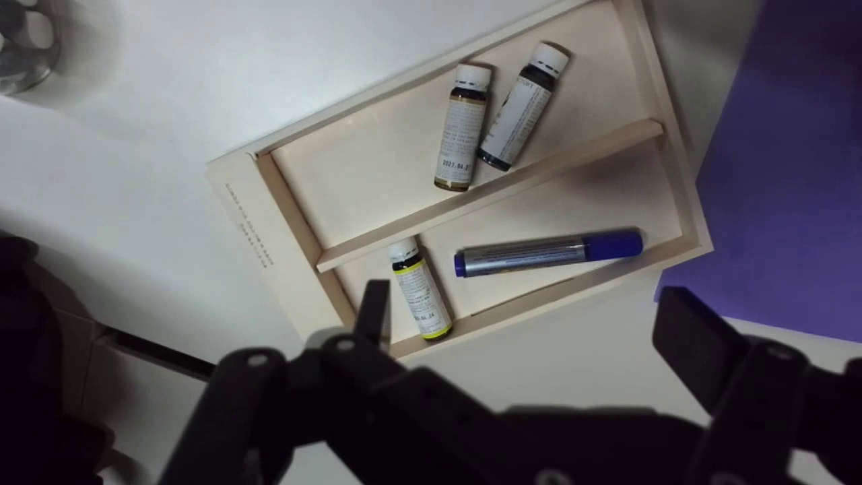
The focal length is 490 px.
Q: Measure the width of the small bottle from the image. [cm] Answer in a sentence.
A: My estimate is 2.4 cm.
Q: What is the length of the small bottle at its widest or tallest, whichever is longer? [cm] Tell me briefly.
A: around 7.4 cm
